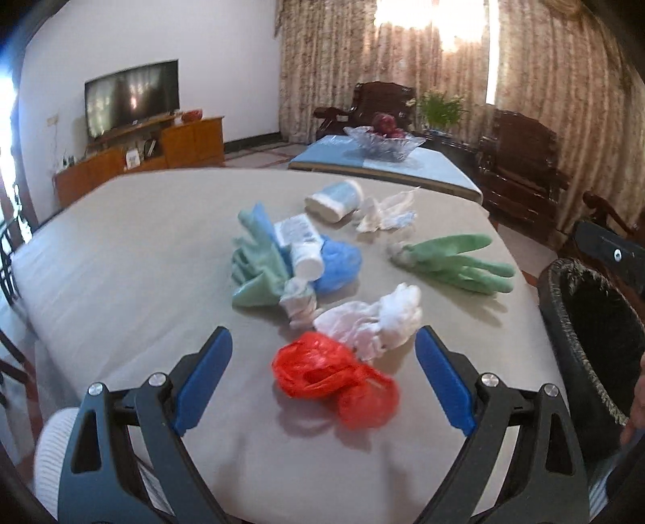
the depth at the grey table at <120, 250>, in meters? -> 0.302 m
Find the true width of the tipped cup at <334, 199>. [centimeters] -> 8.6 cm
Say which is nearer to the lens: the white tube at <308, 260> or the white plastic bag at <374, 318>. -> the white plastic bag
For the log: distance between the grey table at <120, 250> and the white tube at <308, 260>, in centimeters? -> 33.1 cm
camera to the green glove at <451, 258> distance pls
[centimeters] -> 24.5 cm
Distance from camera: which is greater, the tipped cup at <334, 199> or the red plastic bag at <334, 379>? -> the tipped cup
